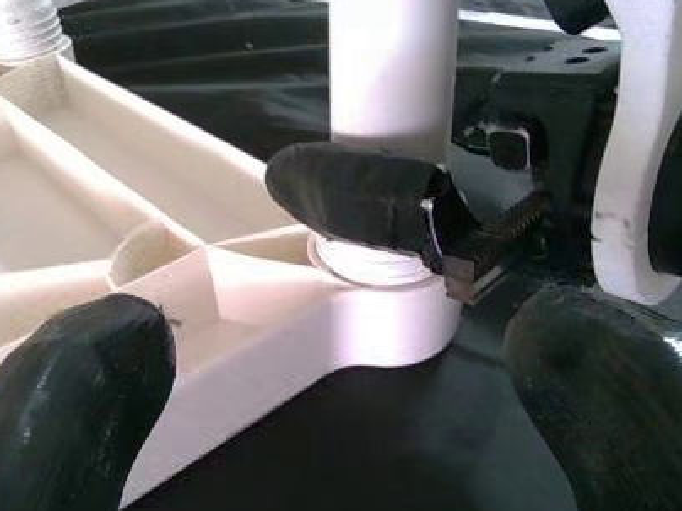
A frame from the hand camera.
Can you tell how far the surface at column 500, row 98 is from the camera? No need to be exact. 19 cm
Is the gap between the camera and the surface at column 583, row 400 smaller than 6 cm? no
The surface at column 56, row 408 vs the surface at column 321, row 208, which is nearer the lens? the surface at column 56, row 408
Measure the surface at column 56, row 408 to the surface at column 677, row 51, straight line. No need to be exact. 14 cm
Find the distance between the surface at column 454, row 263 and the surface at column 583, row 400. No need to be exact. 9 cm
